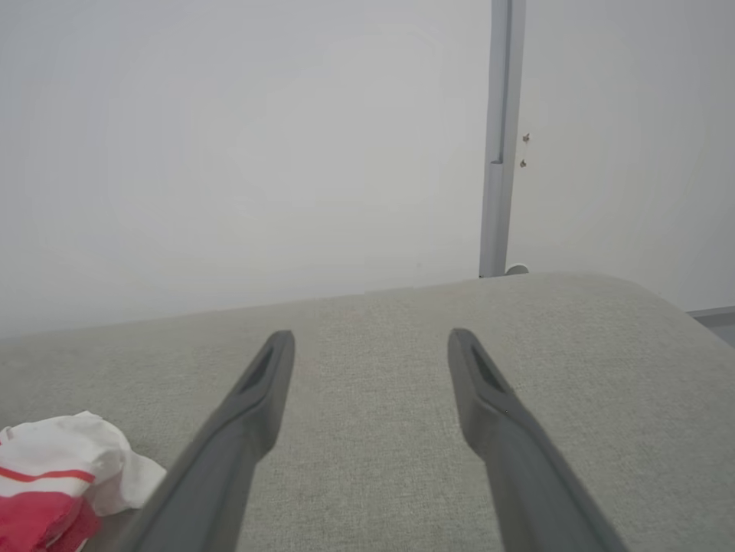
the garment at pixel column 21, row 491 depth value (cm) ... 17.8
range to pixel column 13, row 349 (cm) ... 42.2
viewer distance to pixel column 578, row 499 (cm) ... 6.0
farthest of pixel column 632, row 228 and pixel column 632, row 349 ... pixel column 632, row 228
